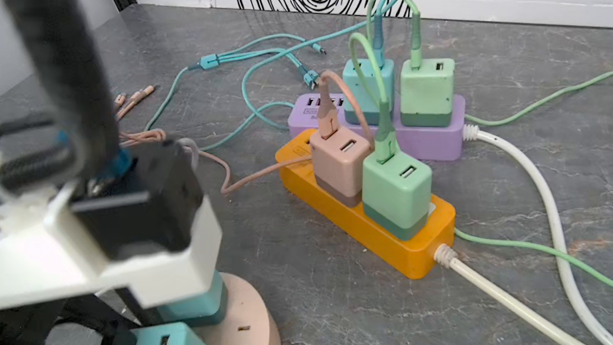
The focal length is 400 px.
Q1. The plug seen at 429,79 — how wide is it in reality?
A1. 4.1 centimetres.

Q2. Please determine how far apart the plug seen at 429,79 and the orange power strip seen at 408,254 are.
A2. 13.0 centimetres.

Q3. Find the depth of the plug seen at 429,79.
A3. 30.5 centimetres.

